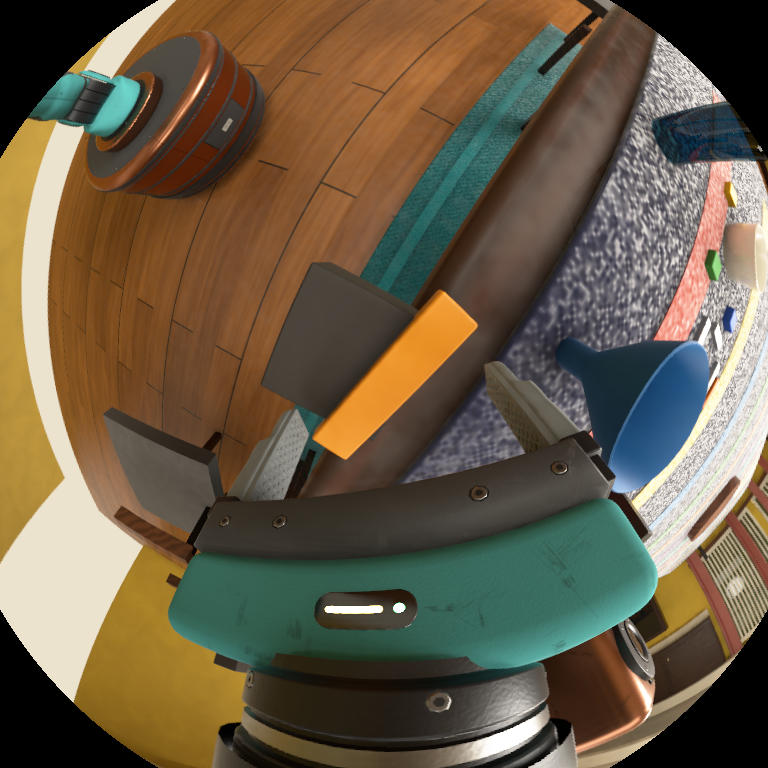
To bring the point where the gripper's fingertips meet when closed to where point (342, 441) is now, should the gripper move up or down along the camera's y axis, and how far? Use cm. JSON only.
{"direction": "down", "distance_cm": 2.9}

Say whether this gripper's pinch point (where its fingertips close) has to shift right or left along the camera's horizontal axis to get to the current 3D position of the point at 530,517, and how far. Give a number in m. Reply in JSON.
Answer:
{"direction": "right", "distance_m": 0.025}

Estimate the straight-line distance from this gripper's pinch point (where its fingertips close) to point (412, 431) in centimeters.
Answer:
10.0

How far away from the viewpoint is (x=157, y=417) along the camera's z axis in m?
1.16

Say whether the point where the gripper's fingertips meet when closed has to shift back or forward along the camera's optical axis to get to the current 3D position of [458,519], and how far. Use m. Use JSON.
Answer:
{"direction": "back", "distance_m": 0.102}

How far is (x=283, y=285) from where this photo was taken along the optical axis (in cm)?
88.0

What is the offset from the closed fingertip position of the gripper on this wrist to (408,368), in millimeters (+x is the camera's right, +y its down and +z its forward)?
(10, -19, 5)

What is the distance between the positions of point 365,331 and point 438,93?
1.11 m

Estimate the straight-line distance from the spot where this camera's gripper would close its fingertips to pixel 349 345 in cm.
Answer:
4.2

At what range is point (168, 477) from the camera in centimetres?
70.7

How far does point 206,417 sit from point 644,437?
58.45 inches

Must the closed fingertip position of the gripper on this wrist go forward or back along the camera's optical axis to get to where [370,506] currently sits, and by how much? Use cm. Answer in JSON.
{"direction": "back", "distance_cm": 9.3}

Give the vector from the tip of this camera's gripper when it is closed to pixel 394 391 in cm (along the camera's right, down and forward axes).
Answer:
(0.2, -0.6, 1.1)

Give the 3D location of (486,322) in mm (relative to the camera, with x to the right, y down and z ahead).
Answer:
(81, -49, 199)

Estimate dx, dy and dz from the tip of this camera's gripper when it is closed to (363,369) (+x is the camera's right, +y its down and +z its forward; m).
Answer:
(-0.017, -0.019, 0.012)

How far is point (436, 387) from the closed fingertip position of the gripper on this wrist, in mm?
83

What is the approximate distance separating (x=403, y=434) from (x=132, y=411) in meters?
1.84

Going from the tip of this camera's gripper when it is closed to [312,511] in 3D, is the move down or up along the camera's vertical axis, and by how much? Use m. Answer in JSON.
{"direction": "down", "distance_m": 0.022}

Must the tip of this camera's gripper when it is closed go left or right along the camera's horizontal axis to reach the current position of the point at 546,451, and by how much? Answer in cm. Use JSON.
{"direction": "right", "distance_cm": 3.7}

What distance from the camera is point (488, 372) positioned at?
0.13 meters
